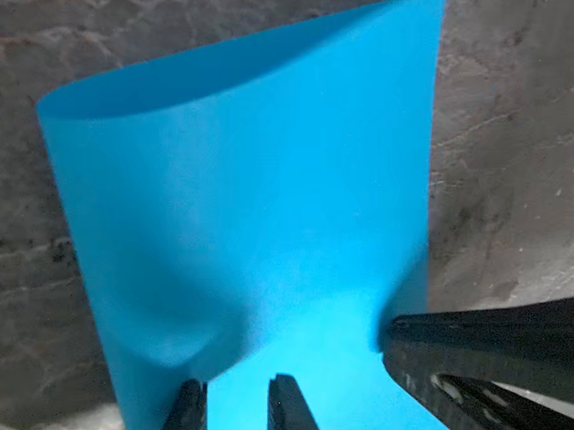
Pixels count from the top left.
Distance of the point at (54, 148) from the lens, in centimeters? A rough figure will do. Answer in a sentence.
The depth at the point at (54, 148) is 7 cm.

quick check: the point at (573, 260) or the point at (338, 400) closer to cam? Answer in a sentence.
Of the point at (338, 400) and the point at (573, 260), the one nearer the lens is the point at (338, 400).

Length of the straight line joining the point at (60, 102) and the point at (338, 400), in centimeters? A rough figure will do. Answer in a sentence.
The actual distance between the point at (60, 102) and the point at (338, 400) is close to 11 cm.

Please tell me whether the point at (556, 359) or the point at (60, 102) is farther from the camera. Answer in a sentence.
Looking at the point at (556, 359) and the point at (60, 102), the one further back is the point at (556, 359).

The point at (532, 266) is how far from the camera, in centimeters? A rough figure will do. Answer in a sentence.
The point at (532, 266) lies at roughly 18 cm from the camera.

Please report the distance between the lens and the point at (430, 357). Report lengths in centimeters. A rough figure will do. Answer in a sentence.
The estimated depth of the point at (430, 357) from the camera is 13 cm.

